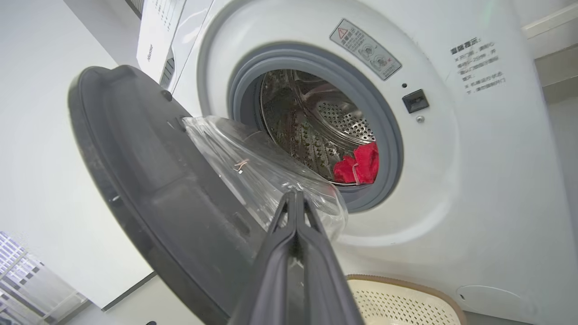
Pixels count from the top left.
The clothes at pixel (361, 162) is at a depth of 42.7 cm.
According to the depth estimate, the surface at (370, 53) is 23.8 cm from the camera.
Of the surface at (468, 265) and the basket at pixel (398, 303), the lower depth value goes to the surface at (468, 265).
